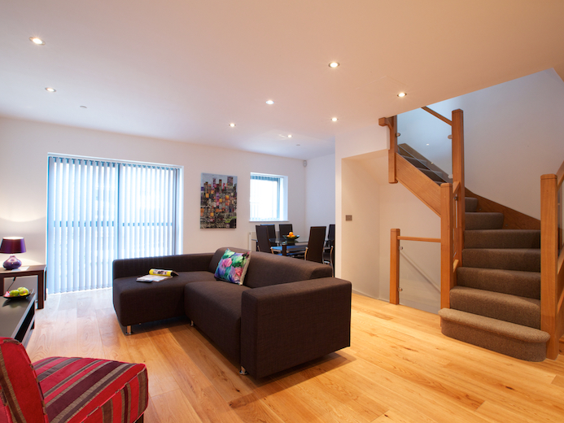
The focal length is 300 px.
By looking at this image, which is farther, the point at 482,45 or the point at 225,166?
the point at 225,166

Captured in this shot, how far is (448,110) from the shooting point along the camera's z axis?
498 centimetres

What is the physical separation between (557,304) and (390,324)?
4.80ft

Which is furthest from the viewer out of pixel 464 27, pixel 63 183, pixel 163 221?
pixel 163 221

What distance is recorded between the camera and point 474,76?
291 centimetres

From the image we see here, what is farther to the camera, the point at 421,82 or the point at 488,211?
the point at 488,211

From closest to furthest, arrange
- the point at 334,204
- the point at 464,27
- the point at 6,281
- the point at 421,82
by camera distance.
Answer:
the point at 464,27, the point at 421,82, the point at 6,281, the point at 334,204

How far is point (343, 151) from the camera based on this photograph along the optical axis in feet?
16.3

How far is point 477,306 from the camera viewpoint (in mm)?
2976

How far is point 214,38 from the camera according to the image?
7.69ft

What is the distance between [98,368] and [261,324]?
0.95 meters

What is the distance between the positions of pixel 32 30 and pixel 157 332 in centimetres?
282

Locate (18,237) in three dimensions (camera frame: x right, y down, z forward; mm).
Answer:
(-3624, 363, 4116)

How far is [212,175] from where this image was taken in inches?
237

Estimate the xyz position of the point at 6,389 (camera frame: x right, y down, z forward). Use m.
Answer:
(-0.76, 0.49, 0.83)

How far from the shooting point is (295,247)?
18.3 feet

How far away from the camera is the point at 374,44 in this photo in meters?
2.39

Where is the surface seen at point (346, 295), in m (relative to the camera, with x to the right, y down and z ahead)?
(0.53, 0.70, 2.48)

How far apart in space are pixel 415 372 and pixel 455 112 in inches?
119

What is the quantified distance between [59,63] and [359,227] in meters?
4.46

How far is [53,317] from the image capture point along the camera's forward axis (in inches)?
139

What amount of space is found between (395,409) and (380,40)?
2607mm

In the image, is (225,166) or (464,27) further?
(225,166)
